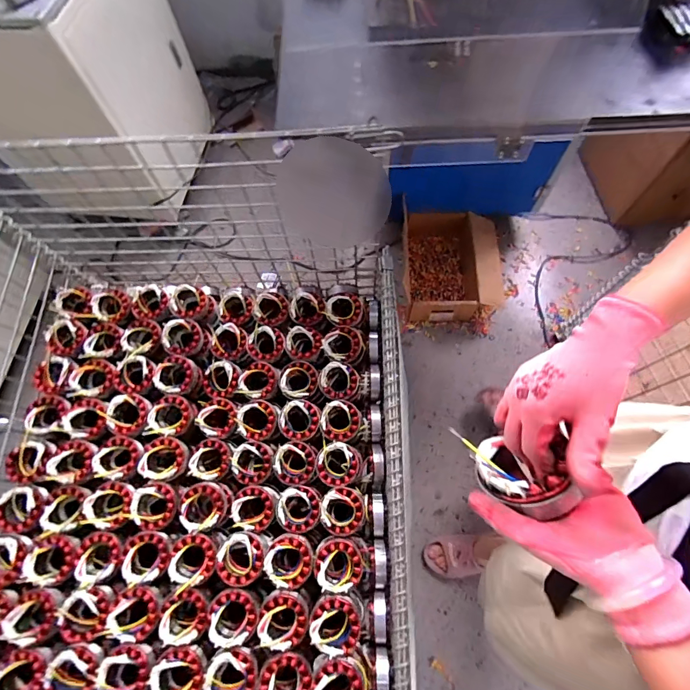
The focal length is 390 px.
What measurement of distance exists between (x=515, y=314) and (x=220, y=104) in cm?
158.9

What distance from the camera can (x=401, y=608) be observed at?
0.67 metres

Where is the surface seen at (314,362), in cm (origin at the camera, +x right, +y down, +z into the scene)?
(-7.2, 4.1, 92.0)

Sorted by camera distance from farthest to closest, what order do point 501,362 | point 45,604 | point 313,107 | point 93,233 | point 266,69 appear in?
point 266,69
point 501,362
point 313,107
point 93,233
point 45,604

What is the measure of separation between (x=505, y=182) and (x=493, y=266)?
0.922 ft

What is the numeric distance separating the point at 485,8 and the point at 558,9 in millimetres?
133

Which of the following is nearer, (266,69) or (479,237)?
(479,237)

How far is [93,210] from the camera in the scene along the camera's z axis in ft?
2.53

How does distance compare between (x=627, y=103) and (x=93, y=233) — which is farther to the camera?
(x=93, y=233)

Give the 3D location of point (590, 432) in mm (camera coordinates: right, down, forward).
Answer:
(189, 67, 303)

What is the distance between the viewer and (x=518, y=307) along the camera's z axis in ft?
4.49

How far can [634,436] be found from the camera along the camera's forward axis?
0.49 metres

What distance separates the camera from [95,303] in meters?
0.92

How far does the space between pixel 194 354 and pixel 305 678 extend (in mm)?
653

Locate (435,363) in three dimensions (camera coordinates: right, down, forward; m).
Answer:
(0.304, 0.061, 1.330)

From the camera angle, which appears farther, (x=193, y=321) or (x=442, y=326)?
(x=442, y=326)

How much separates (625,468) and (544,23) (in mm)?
799

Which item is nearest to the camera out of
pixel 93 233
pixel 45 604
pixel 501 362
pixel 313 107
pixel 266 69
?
pixel 45 604

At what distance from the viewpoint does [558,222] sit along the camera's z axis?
1.49m

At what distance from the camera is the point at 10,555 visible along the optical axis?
0.74 meters

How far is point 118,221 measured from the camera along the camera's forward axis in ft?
2.64

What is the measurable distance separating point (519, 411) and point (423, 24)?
2.301ft

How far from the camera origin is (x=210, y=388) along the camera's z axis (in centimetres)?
90.6
